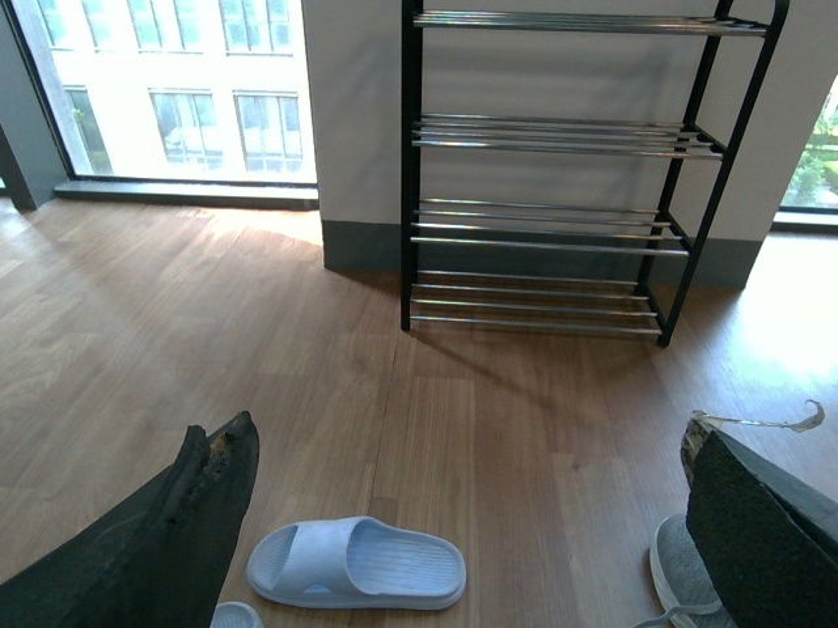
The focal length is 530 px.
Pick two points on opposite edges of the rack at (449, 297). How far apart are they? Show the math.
True size ≈ 49.2 cm
Edge pixels: (403, 171), (730, 172)
Size in pixels = sqrt((730 - 403)^2 + (172 - 171)^2) = 327 px
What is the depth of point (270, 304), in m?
1.089
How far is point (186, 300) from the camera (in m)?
1.093
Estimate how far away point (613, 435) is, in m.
0.788
